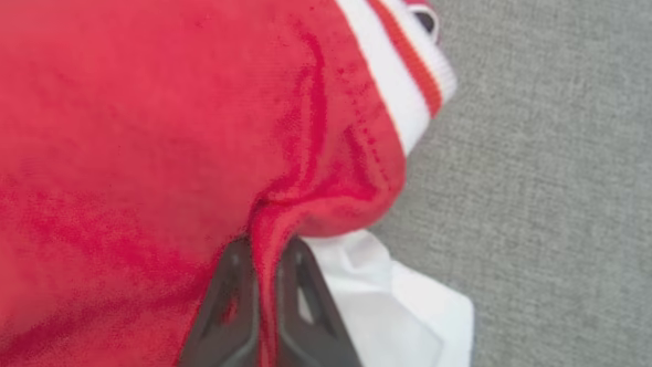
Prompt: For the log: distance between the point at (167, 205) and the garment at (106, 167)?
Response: approx. 1.3cm

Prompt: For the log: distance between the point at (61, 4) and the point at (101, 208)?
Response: approx. 4.1cm

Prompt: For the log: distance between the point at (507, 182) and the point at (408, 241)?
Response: approx. 3.0cm

